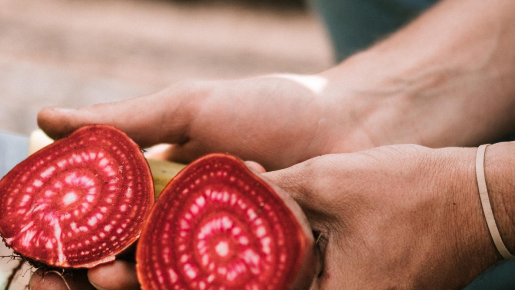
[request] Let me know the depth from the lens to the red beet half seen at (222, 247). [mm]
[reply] About 516 millimeters
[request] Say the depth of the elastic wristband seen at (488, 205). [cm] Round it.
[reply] About 49 centimeters
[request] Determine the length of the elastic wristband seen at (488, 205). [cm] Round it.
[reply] About 5 centimeters
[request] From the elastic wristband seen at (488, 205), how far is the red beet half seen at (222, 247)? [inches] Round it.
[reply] About 5 inches
